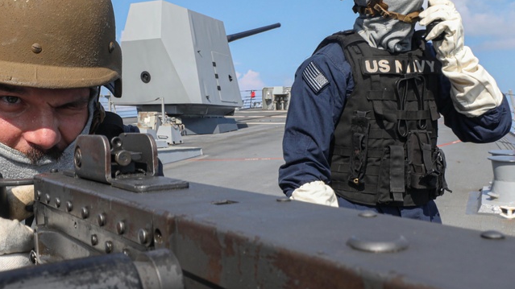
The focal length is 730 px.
distance from the tan combat helmet at x=25, y=22 to the black vest pouch at x=359, y=146 is roughly 0.72 m
distance from pixel x=389, y=160 to pixel x=62, y=113 is roughly 0.69 m
distance from pixel x=64, y=75 to pixel x=426, y=96 is roughly 0.79 m
Checking the black vest pouch at x=359, y=146 against the tan combat helmet at x=25, y=22, the one with less depth is the tan combat helmet.
Out of pixel x=389, y=160 and pixel x=64, y=75, the one further from the camera is pixel x=389, y=160.
